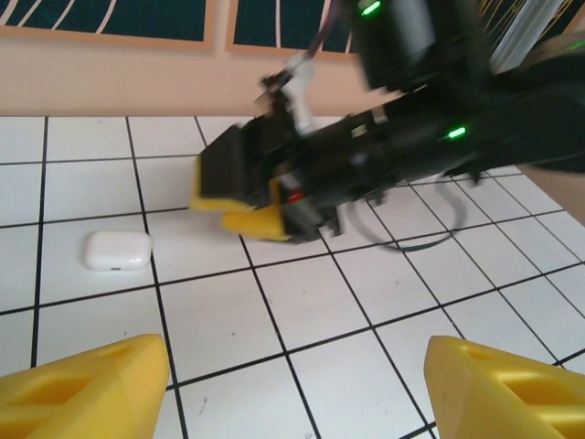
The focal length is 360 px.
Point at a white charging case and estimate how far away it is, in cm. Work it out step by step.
Pixel: (111, 251)
Endpoints: (117, 231), (117, 270)
Apparent size = 270 − 231 = 39 px
Real size ≈ 4.0 cm
Depth = focal length × real size ÷ apparent size = 360 × 4.0 ÷ 39 = 36.9 cm
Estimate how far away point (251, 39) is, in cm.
52.8
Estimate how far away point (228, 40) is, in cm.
51.5
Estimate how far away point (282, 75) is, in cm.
28.6
